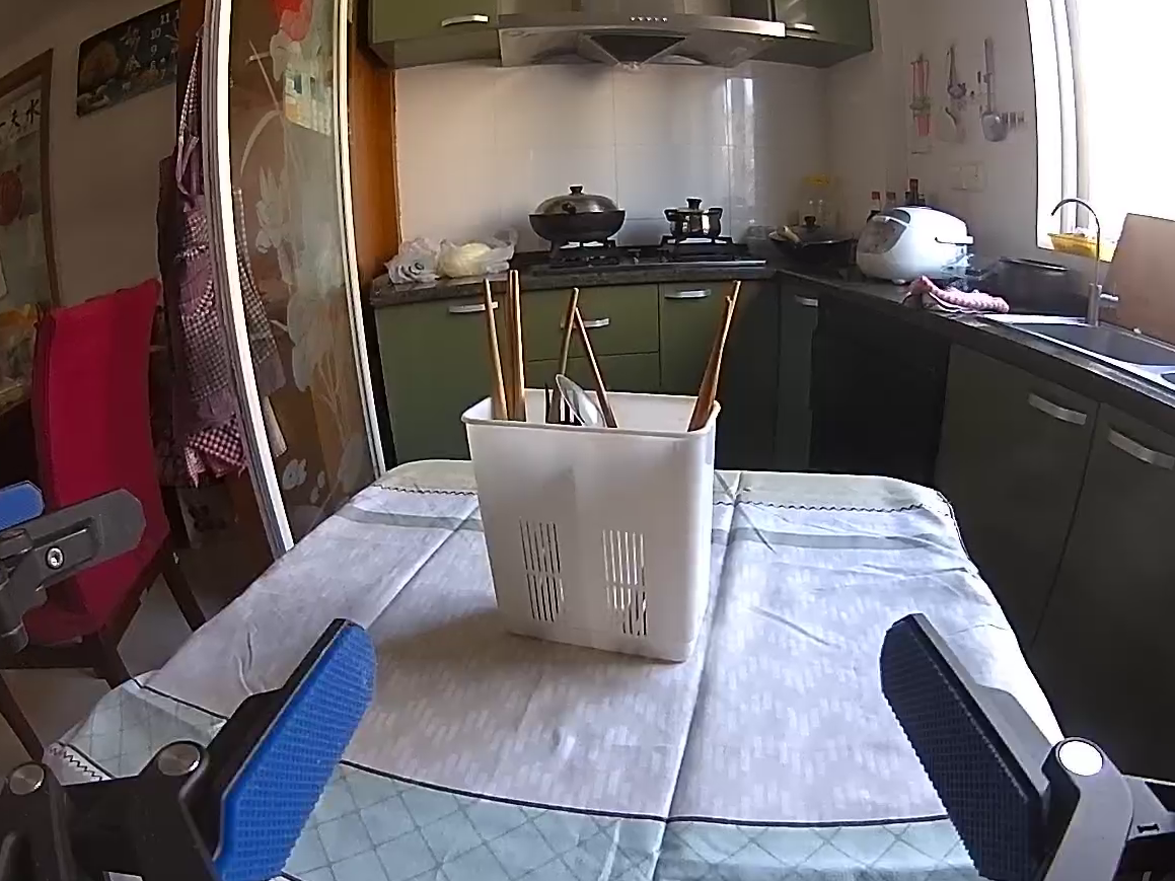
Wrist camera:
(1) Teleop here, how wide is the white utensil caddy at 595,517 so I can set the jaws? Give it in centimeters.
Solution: 13.9 centimeters.
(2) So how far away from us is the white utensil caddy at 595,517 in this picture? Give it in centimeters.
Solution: 35.0 centimeters.
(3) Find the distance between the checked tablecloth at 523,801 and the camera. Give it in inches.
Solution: 11.1 inches.
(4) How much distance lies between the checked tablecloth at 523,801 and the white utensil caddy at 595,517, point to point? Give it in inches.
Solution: 6.3 inches.
